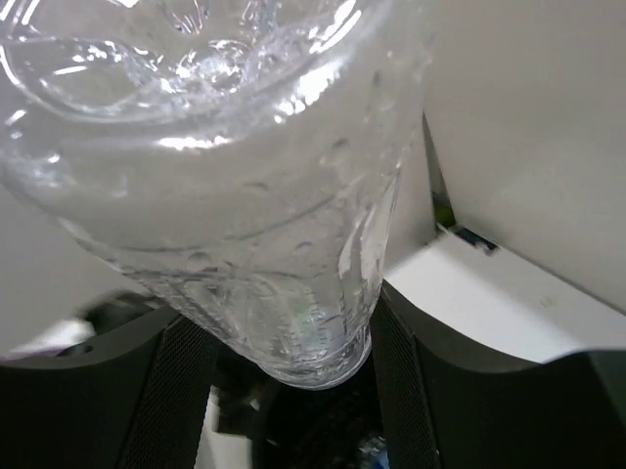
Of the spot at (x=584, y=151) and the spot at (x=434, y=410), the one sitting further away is the spot at (x=584, y=151).
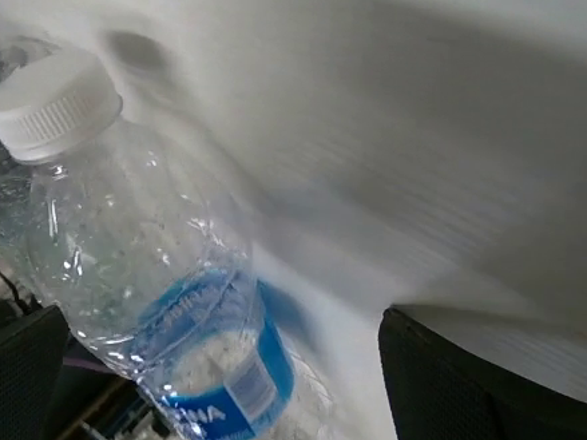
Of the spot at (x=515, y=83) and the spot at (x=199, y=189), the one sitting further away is the spot at (x=199, y=189).
